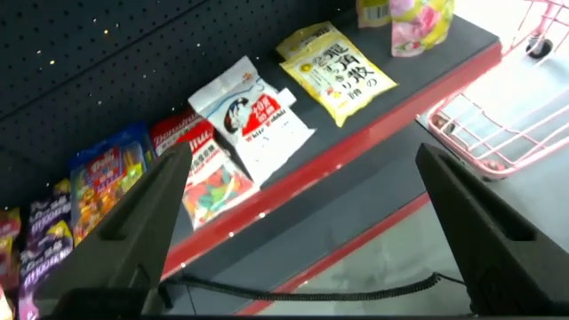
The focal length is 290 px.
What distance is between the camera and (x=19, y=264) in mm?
535

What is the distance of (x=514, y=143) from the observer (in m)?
0.942

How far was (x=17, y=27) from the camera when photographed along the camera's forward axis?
1.388 ft

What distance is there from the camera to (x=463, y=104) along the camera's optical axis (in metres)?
1.046

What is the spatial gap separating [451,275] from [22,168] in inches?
41.72

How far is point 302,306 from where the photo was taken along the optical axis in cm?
84.9

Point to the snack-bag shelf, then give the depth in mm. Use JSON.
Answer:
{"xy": [390, 120], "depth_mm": 519}

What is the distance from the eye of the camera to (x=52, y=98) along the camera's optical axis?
508mm

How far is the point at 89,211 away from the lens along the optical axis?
1.696 feet

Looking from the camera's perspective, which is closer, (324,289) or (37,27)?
(37,27)

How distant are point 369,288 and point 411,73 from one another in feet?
1.993

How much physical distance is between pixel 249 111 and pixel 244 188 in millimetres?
139

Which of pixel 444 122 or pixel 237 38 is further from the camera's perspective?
pixel 444 122

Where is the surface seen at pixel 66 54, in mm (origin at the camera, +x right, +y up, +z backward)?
(-358, 184, -476)

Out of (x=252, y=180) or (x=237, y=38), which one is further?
(x=237, y=38)

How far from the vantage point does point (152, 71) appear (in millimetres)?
559

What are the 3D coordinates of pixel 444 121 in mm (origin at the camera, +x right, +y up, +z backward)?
(492, 141, -902)

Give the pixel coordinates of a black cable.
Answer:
[293,296]

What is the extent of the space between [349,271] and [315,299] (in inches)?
5.11
